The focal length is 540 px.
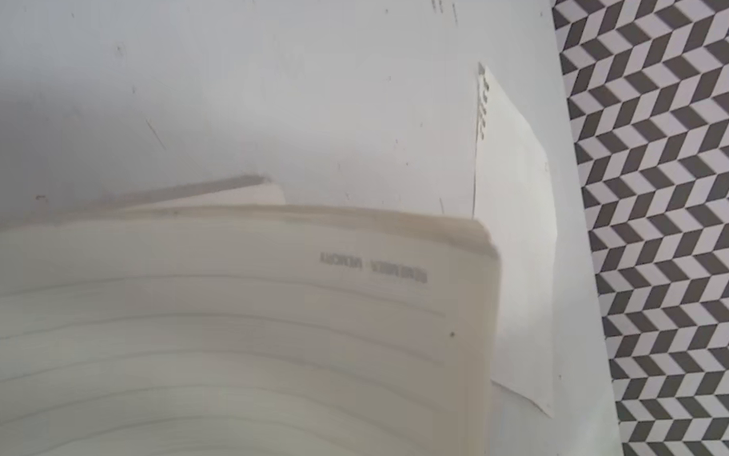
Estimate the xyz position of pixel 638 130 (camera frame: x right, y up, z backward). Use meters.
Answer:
(0.322, 0.102, -0.652)

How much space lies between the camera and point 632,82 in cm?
65.3

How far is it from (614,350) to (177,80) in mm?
649

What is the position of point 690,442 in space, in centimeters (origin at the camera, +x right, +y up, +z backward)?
(40.0, -24.7, -63.5)

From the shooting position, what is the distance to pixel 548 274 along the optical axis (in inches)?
18.68

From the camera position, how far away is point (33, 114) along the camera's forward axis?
0.139 meters

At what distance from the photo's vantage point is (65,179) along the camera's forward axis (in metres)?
0.141

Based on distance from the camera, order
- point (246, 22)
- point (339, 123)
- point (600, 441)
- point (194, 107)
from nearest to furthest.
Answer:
point (194, 107), point (246, 22), point (339, 123), point (600, 441)

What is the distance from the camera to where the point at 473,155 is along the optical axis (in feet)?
1.265

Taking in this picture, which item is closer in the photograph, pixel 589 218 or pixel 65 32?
pixel 65 32

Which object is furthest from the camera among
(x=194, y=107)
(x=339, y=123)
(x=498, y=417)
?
(x=498, y=417)

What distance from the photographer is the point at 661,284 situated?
0.643 meters

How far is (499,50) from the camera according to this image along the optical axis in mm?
460

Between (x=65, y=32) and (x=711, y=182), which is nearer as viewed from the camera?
(x=65, y=32)

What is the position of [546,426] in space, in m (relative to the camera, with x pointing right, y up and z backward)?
(0.146, -0.150, -0.415)

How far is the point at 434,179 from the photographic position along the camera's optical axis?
32.9 centimetres

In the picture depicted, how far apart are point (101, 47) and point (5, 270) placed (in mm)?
68

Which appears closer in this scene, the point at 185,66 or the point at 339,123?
the point at 185,66

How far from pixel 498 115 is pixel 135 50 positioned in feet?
1.041

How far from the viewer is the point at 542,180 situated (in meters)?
0.499

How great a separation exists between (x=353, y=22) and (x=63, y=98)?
16.6cm

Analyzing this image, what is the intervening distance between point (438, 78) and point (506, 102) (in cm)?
12.0

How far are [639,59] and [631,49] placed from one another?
0.014m
